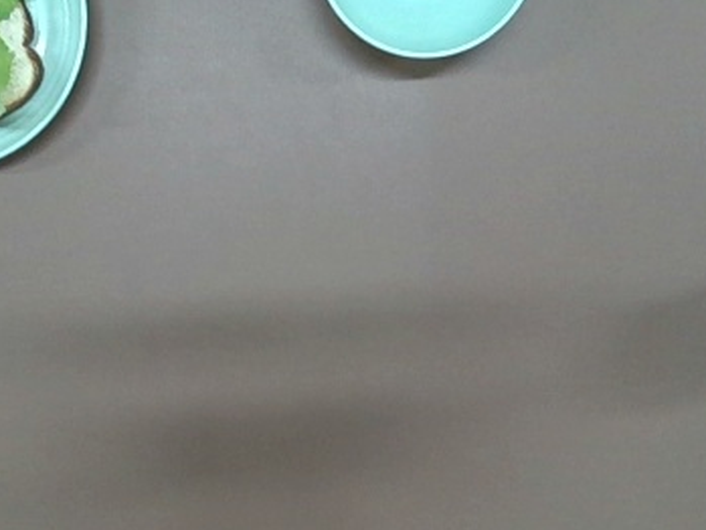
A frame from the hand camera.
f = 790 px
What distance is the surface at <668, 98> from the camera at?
About 556 millimetres.
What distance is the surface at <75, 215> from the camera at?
About 528 millimetres.
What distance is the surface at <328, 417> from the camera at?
About 563 millimetres.
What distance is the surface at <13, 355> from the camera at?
About 536 millimetres.
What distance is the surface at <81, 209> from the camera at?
About 528 millimetres.
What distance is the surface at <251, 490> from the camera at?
About 566 millimetres.
